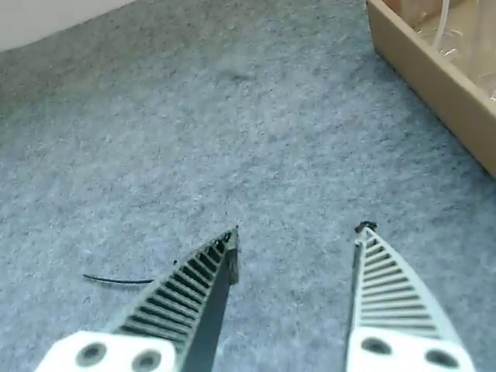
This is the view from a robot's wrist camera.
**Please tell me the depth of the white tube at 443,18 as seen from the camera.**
Roughly 24.1 cm.

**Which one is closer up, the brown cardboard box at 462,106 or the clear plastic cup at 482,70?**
The brown cardboard box.

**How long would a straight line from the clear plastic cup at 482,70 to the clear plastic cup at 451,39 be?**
Roughly 3.4 cm.

